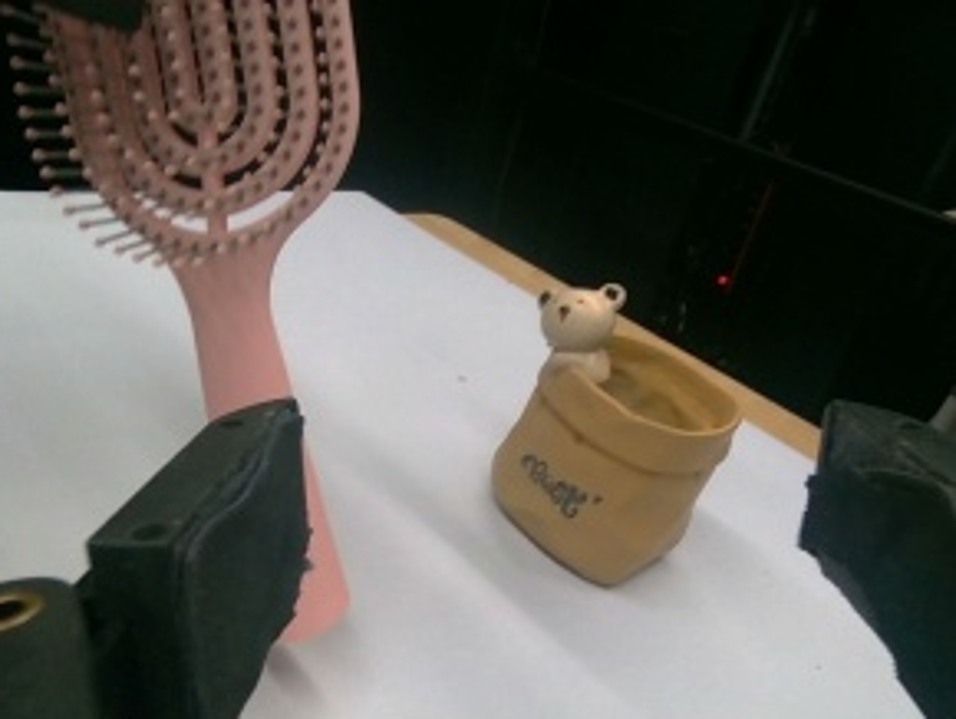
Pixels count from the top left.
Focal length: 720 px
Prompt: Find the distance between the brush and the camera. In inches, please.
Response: 7.2 inches

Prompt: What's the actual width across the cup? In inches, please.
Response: 2.9 inches

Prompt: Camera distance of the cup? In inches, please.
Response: 10.2 inches

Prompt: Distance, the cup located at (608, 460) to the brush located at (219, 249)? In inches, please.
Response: 5.8 inches

